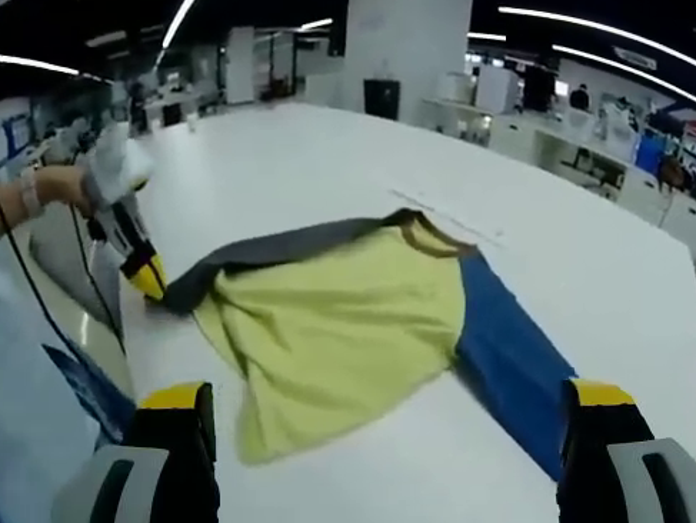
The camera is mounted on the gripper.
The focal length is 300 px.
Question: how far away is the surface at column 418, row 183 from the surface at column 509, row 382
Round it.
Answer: approx. 21 inches

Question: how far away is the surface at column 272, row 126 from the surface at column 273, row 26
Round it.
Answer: approx. 223 inches

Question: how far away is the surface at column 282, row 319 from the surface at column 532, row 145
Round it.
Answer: approx. 93 inches

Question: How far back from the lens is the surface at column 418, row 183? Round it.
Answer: approx. 27 inches

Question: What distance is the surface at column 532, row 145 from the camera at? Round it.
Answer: approx. 75 inches

